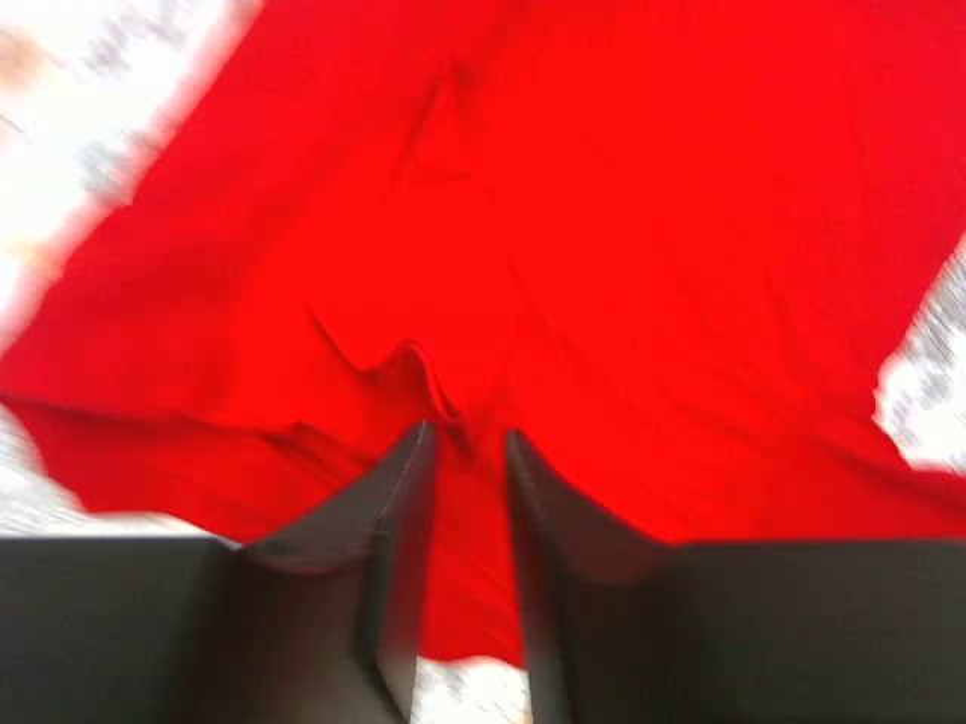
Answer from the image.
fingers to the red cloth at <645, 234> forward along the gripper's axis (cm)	15.7
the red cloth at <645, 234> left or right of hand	right
